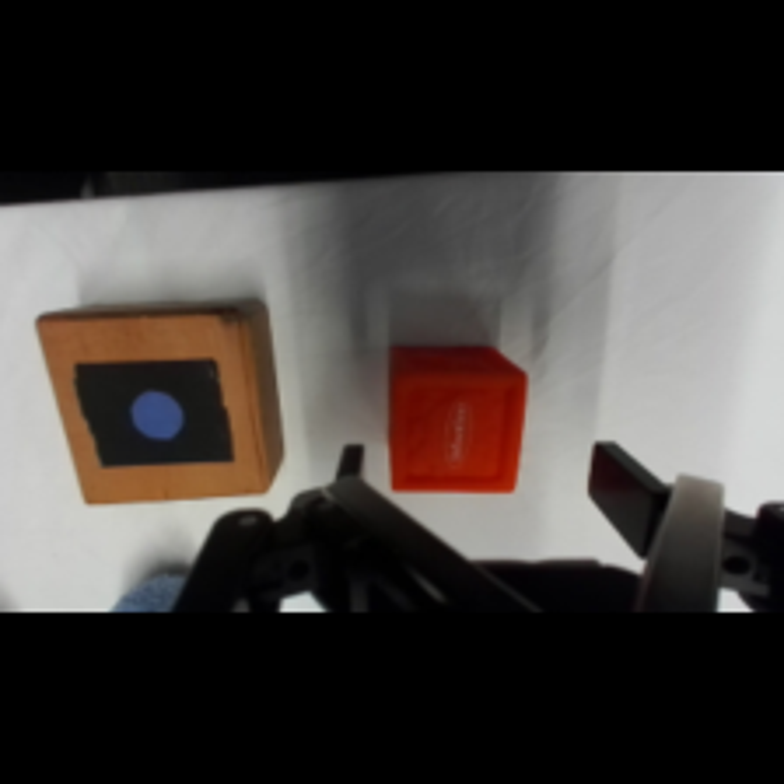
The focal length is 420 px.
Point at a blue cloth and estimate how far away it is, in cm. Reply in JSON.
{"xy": [152, 593], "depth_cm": 22.1}
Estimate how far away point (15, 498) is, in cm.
23.4
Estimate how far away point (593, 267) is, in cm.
21.1
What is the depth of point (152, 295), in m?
0.207
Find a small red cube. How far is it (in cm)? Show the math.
Location: (460, 414)
Edge pixels: (393, 420), (523, 420)
Size in pixels = 523 − 393 = 130 px
Actual size ≈ 5.4 cm
Depth = focal length × actual size ÷ size in pixels = 420 × 5.4 ÷ 130 = 17.4 cm
